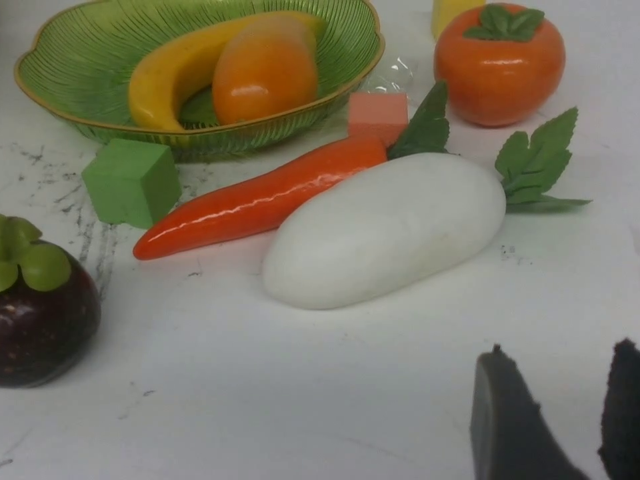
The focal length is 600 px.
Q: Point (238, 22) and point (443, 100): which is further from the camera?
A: Between point (238, 22) and point (443, 100), the more distant from the lens is point (238, 22).
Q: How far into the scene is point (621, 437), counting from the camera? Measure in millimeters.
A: The depth of point (621, 437) is 105 mm.
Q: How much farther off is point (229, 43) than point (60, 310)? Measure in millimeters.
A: The distance from the camera to point (229, 43) exceeds that to point (60, 310) by 145 mm.
